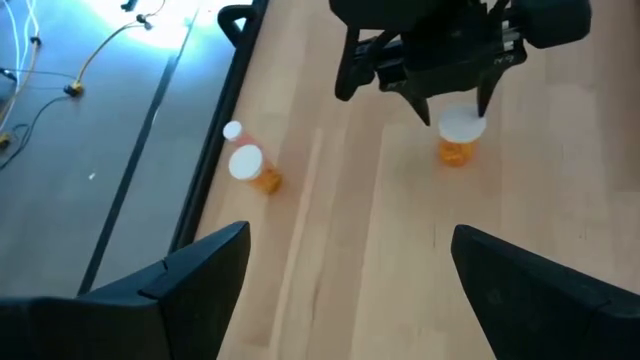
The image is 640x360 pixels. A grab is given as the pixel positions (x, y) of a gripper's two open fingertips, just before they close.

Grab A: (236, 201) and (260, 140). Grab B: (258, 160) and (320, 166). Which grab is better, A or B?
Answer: A

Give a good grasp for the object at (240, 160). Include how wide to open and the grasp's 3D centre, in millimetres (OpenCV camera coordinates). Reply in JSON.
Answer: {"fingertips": [[240, 191], [274, 151]], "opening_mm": 66, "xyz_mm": [-84, -15, 414]}

